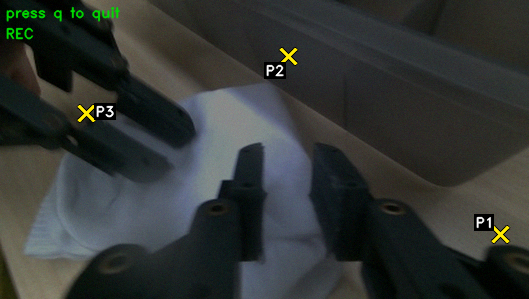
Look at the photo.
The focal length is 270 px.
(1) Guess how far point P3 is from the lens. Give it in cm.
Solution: ~20.1 centimeters.
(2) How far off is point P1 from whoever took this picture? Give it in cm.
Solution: ~10.8 centimeters.
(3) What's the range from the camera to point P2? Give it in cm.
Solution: ~12.0 centimeters.
